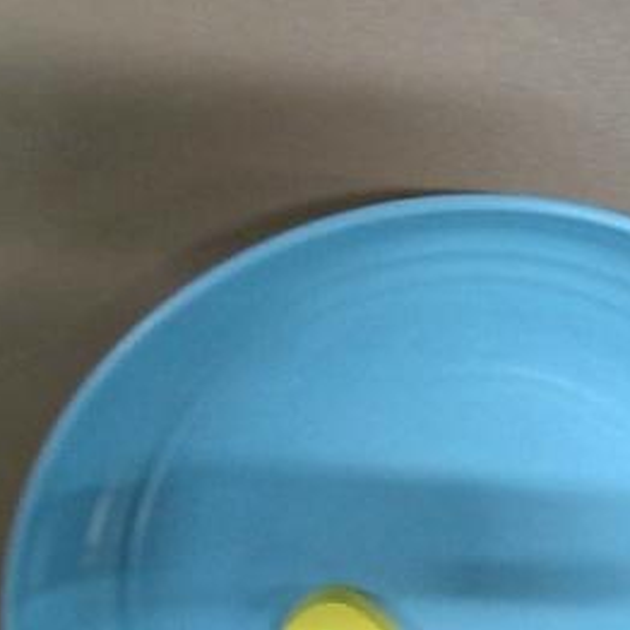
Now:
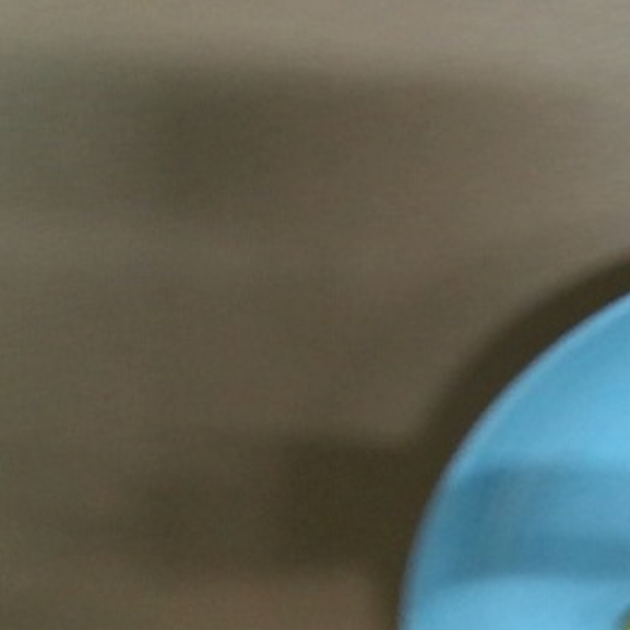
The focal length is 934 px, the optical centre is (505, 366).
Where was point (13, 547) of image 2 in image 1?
out of view
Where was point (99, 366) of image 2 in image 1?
out of view
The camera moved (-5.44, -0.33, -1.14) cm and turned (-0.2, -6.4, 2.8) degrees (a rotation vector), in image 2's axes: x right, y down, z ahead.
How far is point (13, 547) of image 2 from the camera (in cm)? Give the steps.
Match in image 1: out of view, so can't triangulate
Depth by eye ≈ 23.7 cm
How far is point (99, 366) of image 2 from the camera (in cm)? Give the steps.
Match in image 1: out of view, so can't triangulate
Depth by eye ≈ 22.2 cm
